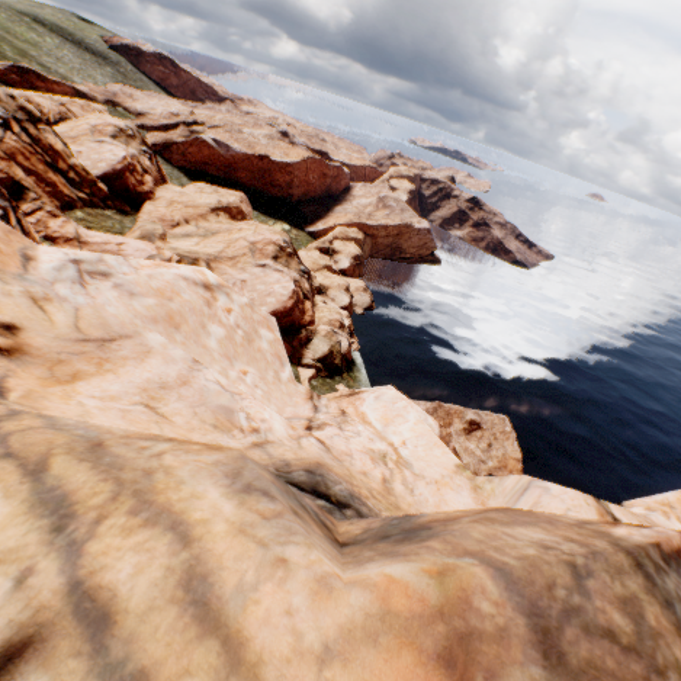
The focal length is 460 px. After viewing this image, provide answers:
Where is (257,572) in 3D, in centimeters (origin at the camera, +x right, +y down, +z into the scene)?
(-72, 204, 411)

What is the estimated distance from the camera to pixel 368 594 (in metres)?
4.01

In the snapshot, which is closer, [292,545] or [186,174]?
[292,545]

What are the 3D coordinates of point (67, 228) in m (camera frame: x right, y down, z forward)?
(-23.30, -9.56, 40.14)

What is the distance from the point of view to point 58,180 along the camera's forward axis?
43.9m

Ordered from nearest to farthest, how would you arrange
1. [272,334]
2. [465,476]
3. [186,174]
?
[465,476], [272,334], [186,174]

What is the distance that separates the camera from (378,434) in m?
14.3

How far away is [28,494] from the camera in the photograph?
4.74 metres

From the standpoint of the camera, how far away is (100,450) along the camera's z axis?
18.4ft

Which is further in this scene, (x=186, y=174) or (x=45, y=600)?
(x=186, y=174)

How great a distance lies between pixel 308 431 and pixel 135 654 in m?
8.81

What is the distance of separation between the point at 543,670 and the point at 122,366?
914 centimetres

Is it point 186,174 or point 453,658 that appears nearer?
point 453,658

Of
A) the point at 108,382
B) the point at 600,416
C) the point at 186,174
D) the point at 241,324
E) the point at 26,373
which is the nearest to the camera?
the point at 26,373

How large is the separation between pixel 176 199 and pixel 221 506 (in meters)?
56.9

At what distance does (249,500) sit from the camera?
5.17 meters

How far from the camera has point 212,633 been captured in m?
3.58

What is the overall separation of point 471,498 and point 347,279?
5727 centimetres

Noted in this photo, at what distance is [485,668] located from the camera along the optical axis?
3619 mm

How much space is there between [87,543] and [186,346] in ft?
29.2

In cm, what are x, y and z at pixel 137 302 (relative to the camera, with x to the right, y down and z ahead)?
(-537, -100, 1241)

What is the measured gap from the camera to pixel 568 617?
13.5 ft

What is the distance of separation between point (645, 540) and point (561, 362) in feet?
226
